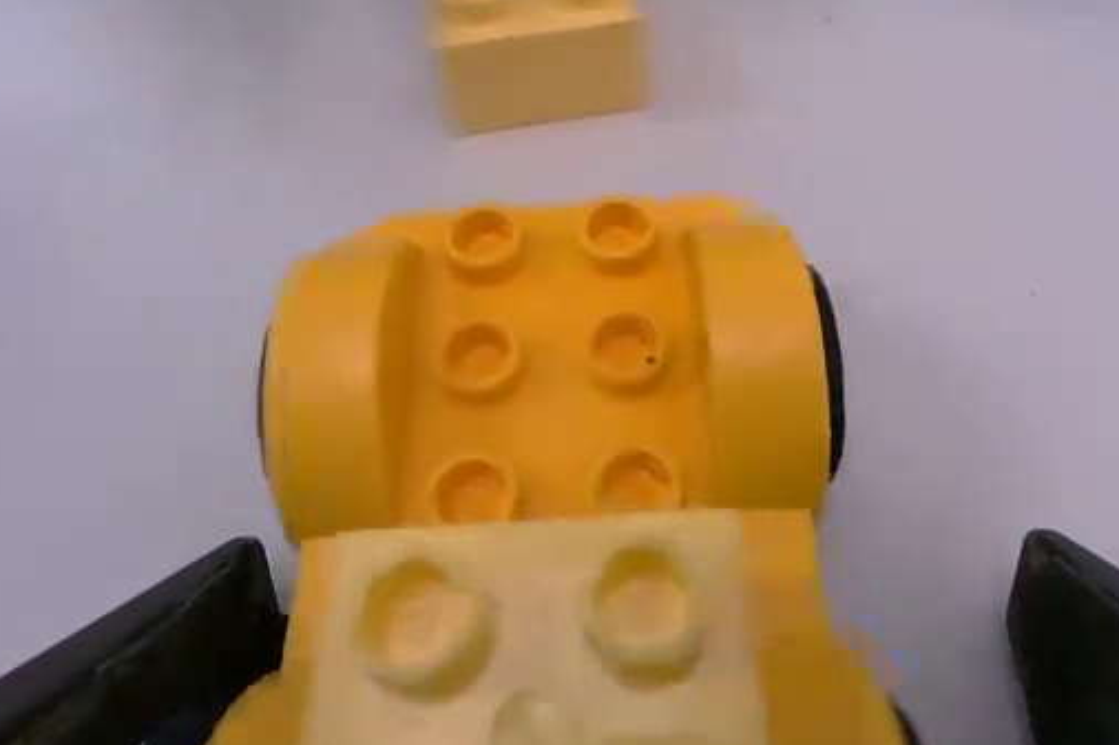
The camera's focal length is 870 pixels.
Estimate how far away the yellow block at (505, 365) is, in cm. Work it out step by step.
Actual span ≈ 5.5 cm
Edge pixels: (265, 380), (821, 346)
Apparent span = sqrt((821 - 265)^2 + (380 - 346)^2) = 557 px
Depth = focal length * actual span / apparent span = 870 * 5.5 / 557 = 8.6 cm
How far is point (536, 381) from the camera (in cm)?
9.4
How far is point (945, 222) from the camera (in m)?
0.131
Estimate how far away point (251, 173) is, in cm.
14.1
